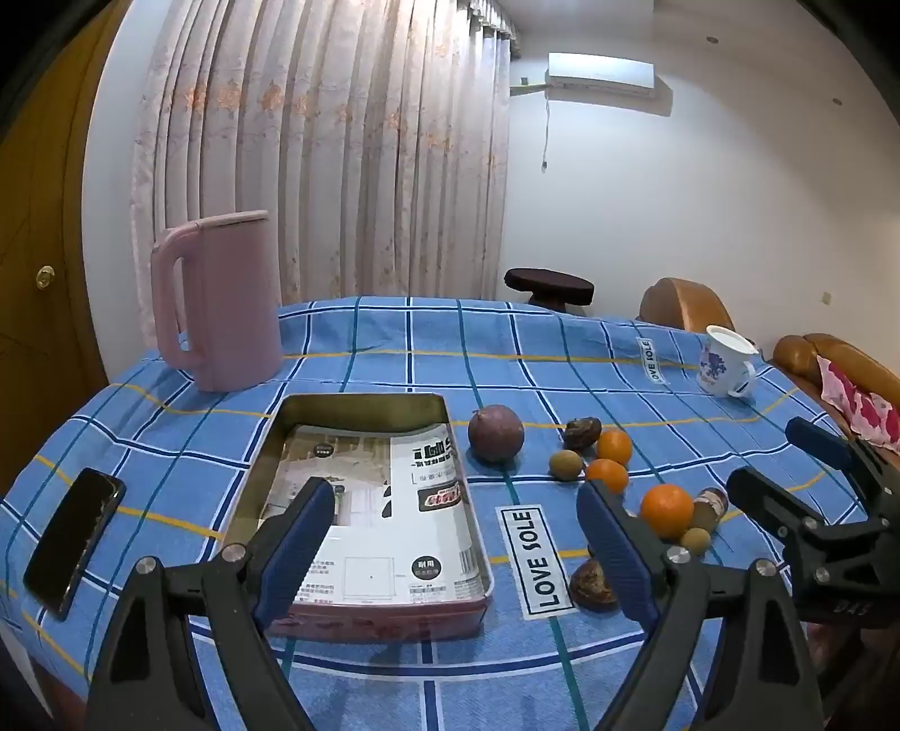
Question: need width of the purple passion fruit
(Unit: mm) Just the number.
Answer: 49

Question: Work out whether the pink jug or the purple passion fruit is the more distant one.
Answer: pink jug

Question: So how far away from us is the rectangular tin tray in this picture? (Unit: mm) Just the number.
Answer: 248

